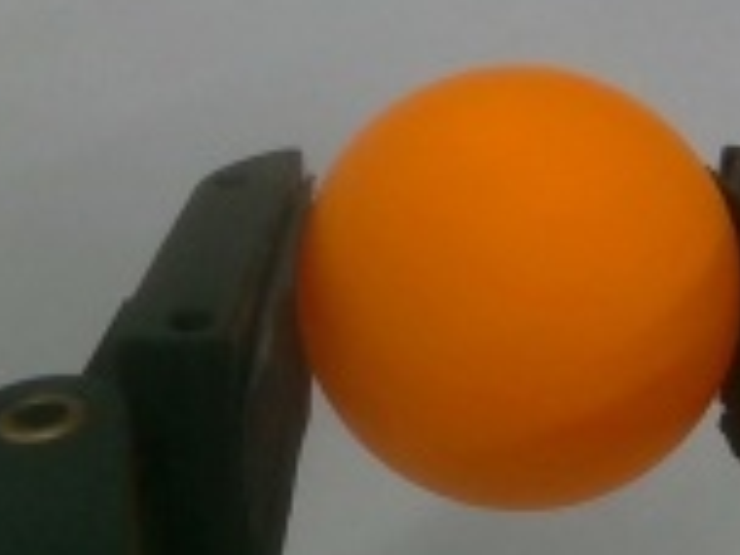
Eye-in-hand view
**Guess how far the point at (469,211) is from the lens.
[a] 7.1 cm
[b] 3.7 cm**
[a]

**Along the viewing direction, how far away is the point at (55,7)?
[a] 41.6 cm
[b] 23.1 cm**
[b]

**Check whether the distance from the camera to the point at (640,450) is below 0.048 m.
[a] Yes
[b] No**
[b]

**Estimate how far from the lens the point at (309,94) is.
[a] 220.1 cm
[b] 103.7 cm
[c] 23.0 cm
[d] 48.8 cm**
[c]

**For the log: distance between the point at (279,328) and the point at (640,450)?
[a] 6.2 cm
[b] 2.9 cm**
[b]

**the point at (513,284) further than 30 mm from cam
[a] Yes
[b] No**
[a]

